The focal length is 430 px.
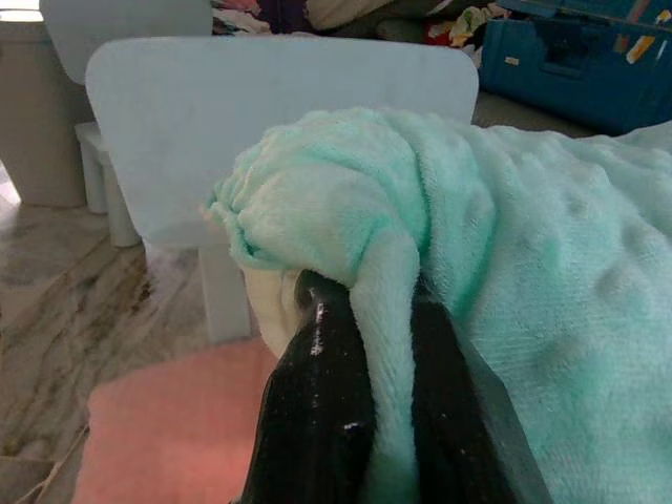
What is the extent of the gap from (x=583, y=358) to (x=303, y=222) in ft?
0.202

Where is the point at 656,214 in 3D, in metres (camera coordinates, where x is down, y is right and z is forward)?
(-0.010, 0.088, 0.117)

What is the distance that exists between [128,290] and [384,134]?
1.127 metres

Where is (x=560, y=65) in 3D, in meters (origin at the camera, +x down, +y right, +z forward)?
(-0.428, 0.510, 0.971)

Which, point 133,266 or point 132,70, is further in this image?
point 133,266

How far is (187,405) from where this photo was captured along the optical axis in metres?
0.396

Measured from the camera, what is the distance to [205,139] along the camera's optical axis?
412 mm

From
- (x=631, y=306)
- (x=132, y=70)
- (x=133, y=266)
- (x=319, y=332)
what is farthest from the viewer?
(x=133, y=266)

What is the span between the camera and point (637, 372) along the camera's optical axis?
3.24 inches

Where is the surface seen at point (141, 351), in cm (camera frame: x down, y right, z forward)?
(21.6, -42.8, 92.3)

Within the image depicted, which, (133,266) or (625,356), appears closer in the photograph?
(625,356)

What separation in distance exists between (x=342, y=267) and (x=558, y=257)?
0.051 meters

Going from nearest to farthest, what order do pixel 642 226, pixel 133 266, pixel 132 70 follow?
pixel 642 226, pixel 132 70, pixel 133 266

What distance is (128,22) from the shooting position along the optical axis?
985mm

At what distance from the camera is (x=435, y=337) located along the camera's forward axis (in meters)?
0.064

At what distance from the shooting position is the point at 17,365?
881 mm

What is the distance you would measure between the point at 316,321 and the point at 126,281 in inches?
46.91

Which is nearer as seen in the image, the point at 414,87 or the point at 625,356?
the point at 625,356

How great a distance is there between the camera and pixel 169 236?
432 millimetres

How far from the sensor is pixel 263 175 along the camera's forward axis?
0.387 feet

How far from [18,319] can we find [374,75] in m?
1.009

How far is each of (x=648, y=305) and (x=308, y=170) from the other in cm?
8.0

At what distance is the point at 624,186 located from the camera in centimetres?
13.2
